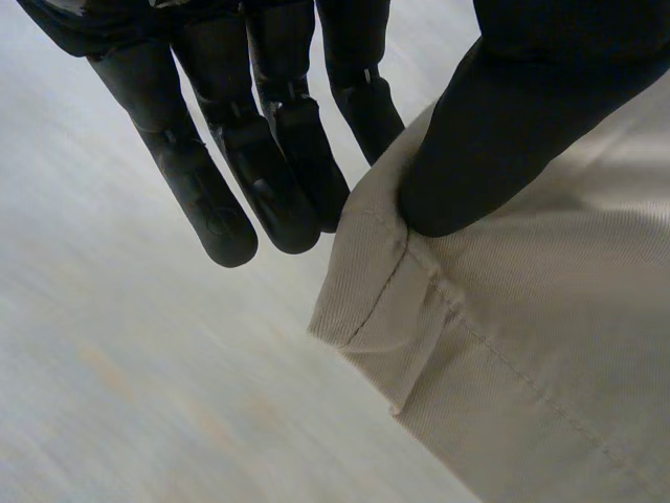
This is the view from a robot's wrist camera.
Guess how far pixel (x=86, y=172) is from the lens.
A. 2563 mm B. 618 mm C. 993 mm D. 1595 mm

B

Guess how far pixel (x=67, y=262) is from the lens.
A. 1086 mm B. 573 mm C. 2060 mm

B

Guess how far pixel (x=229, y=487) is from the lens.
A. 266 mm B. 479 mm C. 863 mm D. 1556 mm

B

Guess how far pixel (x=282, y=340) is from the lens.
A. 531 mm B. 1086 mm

A

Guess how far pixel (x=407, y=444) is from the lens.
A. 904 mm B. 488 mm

B

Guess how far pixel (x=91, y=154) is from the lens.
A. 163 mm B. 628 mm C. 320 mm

B

